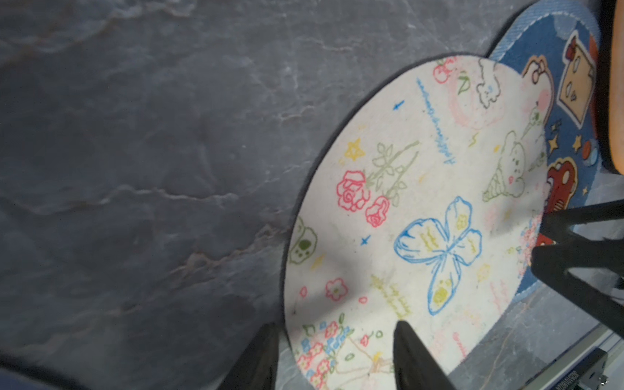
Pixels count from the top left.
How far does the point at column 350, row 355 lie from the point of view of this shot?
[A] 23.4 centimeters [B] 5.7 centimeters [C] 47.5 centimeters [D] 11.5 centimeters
D
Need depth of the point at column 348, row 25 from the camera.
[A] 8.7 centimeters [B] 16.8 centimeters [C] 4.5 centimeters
A
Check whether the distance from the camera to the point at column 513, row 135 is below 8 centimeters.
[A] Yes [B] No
B
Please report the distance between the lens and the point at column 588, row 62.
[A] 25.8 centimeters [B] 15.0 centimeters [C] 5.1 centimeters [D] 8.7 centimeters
B
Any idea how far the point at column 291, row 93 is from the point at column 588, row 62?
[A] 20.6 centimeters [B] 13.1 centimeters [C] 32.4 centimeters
A
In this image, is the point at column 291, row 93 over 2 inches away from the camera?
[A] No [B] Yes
B
